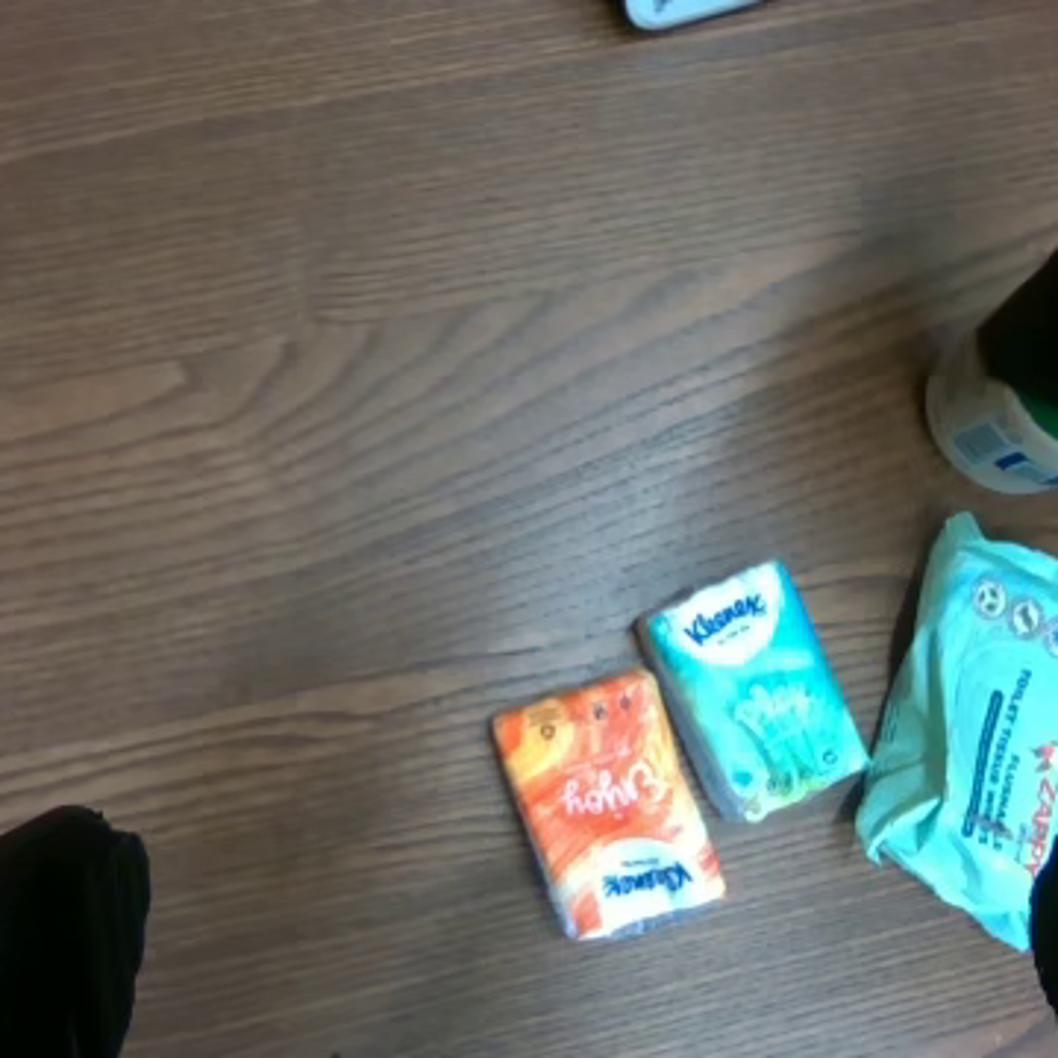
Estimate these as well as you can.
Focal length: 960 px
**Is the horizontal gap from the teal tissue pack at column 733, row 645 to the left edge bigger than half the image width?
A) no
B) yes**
B) yes

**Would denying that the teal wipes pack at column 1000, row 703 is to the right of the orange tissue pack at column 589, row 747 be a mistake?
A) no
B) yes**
B) yes

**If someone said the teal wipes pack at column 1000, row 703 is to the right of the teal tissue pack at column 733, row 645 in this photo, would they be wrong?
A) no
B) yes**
A) no

